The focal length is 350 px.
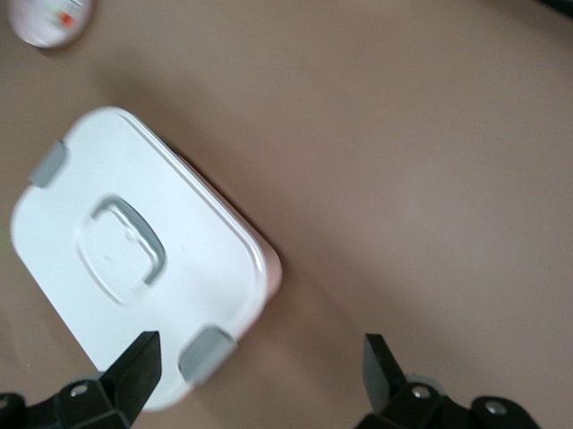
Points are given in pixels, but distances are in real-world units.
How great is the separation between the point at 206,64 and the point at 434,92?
0.353 m

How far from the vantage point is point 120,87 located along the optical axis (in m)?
0.613

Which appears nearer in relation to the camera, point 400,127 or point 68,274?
point 68,274

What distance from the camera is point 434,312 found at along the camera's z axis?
0.432 metres

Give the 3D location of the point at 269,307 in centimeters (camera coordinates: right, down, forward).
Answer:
(-2.7, 13.1, 49.7)

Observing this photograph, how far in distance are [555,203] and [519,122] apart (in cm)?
10.5

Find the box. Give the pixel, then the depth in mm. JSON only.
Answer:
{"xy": [134, 249], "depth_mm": 382}

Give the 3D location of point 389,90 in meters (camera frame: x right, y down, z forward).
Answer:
(0.138, -0.171, 0.470)

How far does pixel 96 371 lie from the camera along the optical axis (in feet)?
1.893

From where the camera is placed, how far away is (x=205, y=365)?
1.152 ft

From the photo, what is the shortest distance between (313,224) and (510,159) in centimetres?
25.9

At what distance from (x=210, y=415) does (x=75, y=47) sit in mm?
699

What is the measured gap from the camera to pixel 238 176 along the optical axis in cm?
52.8

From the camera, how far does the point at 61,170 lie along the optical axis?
0.427 m

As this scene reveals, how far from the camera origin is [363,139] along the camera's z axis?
475 millimetres

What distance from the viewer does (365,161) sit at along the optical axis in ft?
1.549

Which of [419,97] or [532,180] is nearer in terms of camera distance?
[532,180]

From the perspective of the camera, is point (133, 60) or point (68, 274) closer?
point (68, 274)
